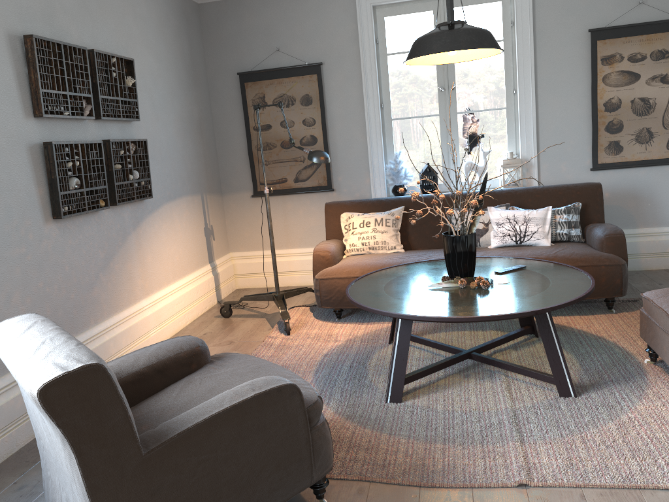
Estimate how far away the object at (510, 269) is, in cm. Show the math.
Edges: (494, 273), (525, 265)
Real size ~ 18.2 cm
Size in the image = sqrt((525 - 494)**2 + (273 - 265)**2) = 32 px
Focal length ~ 580 px
Distance = focal length * real size / size in the image = 580 * 18.2 / 32 = 329.9 cm
